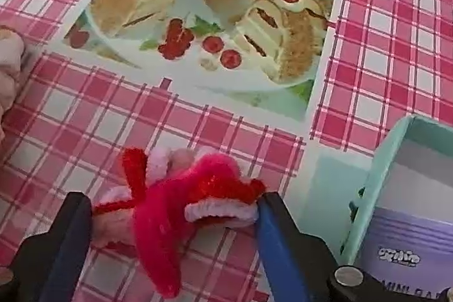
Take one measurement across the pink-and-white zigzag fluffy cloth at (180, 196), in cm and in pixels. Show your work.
True size: about 3.9 cm
Endpoints: (137, 253), (215, 152)
Size in pixels = sqrt((215 - 137)^2 + (253 - 152)^2) = 128 px
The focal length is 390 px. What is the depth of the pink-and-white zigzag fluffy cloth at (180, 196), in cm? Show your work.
Depth = focal length * true size / size in pixels = 390 * 3.9 / 128 = 11.9 cm
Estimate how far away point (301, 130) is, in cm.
14.5
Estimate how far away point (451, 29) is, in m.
0.165
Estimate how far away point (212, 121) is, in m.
0.151
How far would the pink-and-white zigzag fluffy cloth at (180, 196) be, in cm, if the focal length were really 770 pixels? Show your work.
Depth = focal length * true size / size in pixels = 770 * 3.9 / 128 = 23.5 cm
